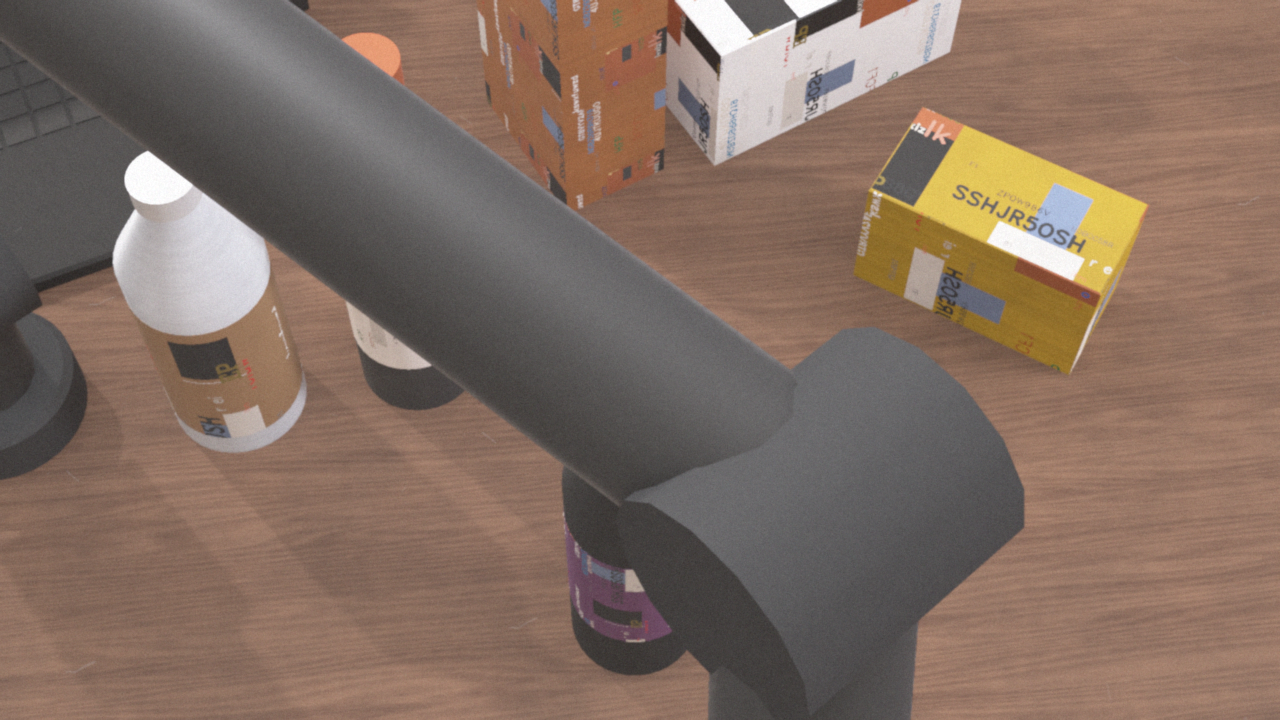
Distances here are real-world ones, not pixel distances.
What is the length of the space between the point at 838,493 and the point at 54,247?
0.667 meters

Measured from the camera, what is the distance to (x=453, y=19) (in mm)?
1047

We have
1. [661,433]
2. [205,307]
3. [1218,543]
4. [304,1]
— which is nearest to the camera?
[661,433]

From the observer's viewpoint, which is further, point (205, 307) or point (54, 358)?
point (54, 358)

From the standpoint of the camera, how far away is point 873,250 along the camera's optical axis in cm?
92.5

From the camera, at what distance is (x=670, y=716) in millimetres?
822

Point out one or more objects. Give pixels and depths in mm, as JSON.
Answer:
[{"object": "bottle", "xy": [208, 312], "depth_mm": 790}]

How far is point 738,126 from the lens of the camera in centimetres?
97.2

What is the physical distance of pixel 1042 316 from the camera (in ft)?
2.928

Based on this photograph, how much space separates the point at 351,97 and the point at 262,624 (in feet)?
1.587

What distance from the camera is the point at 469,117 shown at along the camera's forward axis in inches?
39.70

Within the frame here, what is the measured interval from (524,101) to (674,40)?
87mm

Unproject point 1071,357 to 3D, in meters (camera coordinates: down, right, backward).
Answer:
(-0.001, 0.219, -0.906)

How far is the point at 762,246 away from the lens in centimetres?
96.2

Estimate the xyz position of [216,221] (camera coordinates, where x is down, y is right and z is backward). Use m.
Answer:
(-0.060, -0.185, -0.780)

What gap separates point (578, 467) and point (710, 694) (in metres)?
0.067

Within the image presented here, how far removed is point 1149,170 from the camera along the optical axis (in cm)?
99.0
